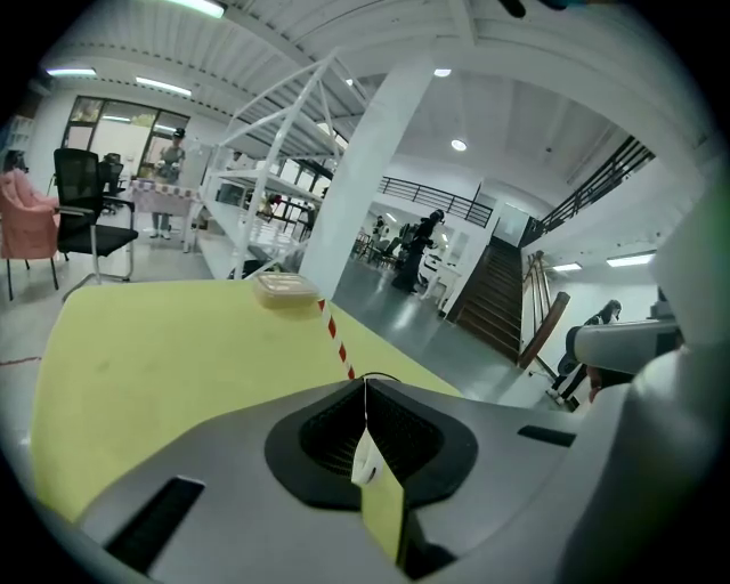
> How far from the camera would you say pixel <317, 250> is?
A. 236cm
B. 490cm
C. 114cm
C
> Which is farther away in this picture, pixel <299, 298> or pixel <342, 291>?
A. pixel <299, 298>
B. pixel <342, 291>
B
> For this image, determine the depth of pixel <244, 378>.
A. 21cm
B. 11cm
A
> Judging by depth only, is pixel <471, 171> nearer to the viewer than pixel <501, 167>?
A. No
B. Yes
A
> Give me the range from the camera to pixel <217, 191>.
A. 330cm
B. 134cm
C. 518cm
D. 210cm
A
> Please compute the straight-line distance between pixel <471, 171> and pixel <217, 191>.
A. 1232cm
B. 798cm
B
